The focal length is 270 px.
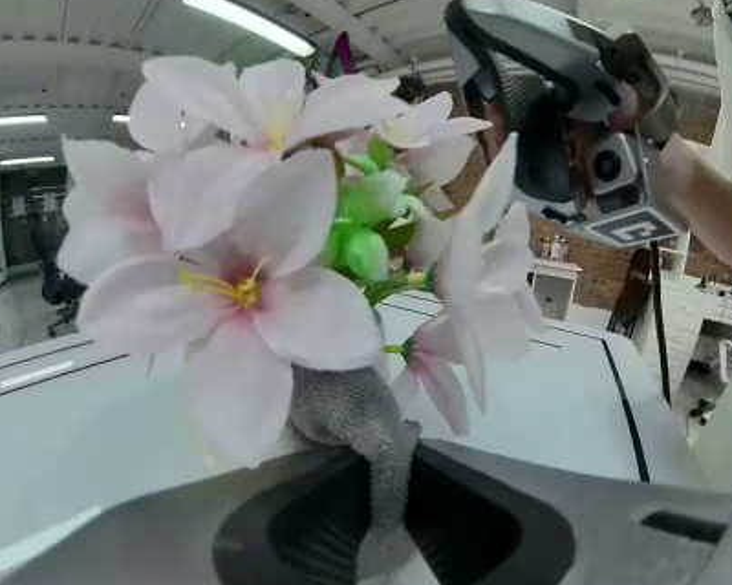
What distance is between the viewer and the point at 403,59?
9.075ft

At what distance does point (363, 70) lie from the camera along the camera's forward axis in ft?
9.030

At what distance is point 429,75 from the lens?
2488 millimetres

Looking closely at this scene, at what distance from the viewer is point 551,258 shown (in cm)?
229.9

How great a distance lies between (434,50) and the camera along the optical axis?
250.7 cm

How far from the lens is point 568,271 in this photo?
6.535 ft

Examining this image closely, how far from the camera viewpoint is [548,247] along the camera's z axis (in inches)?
92.98
